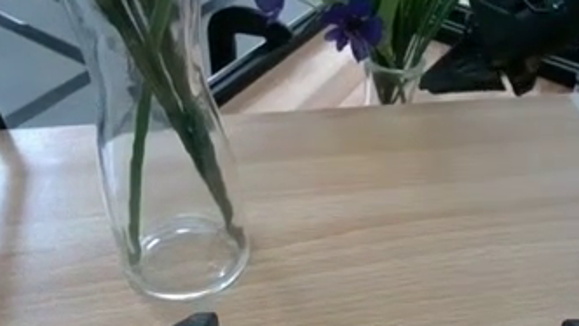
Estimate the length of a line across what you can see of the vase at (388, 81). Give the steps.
Actual size ≈ 3.8 cm
Opposite edges: (367, 81), (419, 81)
Apparent size = 419 − 367 = 52 px
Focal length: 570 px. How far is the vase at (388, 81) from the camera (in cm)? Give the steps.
Distance = focal length × actual size ÷ apparent size = 570 × 3.8 ÷ 52 = 41.7 cm
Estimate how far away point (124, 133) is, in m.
0.201
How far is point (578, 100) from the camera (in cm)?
37.6
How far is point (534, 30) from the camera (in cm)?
44.7
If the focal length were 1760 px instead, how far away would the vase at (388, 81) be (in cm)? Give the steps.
Distance = focal length × actual size ÷ apparent size = 1760 × 3.8 ÷ 52 = 128.6 cm
